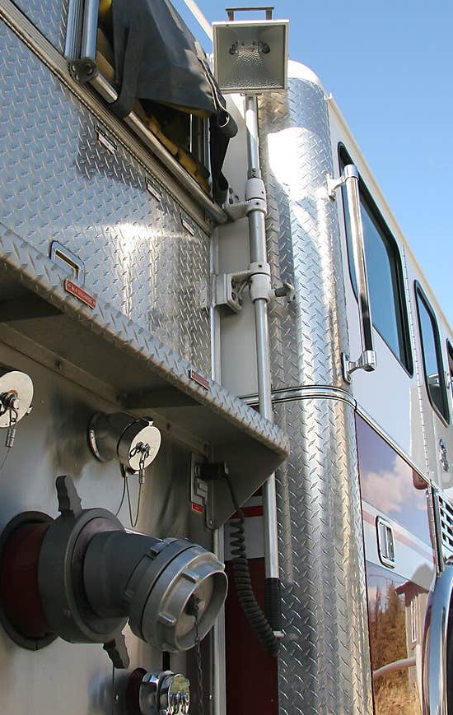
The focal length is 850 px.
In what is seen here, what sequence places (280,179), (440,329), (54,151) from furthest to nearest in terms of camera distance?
(440,329), (280,179), (54,151)

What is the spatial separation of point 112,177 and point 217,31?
1.24 metres

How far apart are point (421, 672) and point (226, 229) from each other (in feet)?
6.38

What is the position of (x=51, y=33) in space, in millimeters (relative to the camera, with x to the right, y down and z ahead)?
(-505, -936, 2419)

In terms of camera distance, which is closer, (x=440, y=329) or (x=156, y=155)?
(x=156, y=155)

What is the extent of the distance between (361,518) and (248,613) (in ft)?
1.92

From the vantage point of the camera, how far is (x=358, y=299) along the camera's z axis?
3.27 meters

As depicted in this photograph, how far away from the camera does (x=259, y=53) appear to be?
11.6 ft

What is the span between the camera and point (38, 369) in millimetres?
2225

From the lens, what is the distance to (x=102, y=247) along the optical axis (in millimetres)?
2522

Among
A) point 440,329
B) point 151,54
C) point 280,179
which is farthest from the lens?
point 440,329

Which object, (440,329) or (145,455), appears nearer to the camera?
(145,455)

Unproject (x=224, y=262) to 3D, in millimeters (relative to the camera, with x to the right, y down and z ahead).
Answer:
(-9, -385, 3416)

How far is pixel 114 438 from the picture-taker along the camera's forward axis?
2416 mm

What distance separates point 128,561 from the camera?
79.5 inches

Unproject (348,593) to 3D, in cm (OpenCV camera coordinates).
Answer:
(41, 79, 288)

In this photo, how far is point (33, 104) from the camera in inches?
88.9

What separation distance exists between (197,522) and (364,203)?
211 cm

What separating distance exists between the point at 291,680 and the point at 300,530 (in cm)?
49

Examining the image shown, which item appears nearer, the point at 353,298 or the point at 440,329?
the point at 353,298

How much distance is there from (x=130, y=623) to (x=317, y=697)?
1.05m

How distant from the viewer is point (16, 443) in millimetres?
2095

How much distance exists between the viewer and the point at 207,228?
11.2 ft
